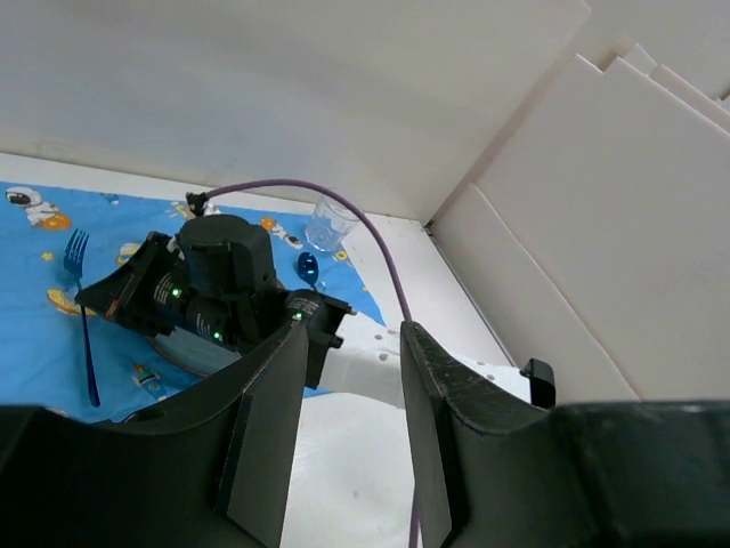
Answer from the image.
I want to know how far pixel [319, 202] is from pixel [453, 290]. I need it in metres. 0.366
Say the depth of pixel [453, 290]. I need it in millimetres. 973
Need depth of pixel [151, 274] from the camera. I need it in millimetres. 433
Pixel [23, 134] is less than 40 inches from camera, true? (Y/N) Y
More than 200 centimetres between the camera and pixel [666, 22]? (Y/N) N
